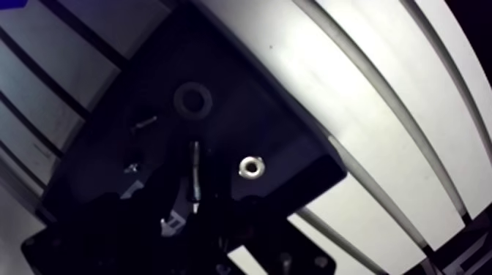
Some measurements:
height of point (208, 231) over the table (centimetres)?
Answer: 8.2
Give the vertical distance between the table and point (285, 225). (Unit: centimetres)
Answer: 7.6
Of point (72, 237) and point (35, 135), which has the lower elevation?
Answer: point (35, 135)
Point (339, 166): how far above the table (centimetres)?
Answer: 2.4
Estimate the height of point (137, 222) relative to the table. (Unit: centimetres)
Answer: 8.3
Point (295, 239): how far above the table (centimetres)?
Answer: 8.4
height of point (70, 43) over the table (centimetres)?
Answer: 0.0
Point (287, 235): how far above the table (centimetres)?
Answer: 8.2
